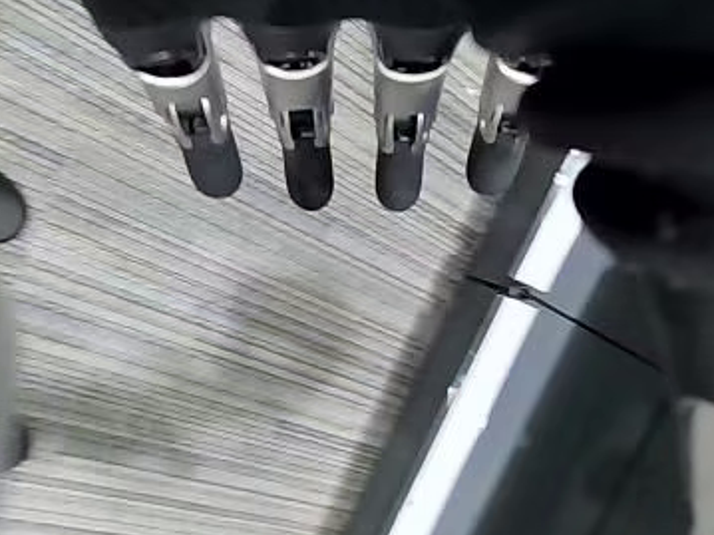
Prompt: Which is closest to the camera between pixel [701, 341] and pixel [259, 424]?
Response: pixel [701, 341]

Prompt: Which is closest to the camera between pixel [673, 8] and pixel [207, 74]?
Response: pixel [673, 8]

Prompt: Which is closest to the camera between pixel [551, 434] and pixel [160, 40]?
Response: pixel [160, 40]

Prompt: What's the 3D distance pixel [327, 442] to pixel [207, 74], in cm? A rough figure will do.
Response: 67cm

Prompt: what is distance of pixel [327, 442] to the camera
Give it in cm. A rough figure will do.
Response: 76cm

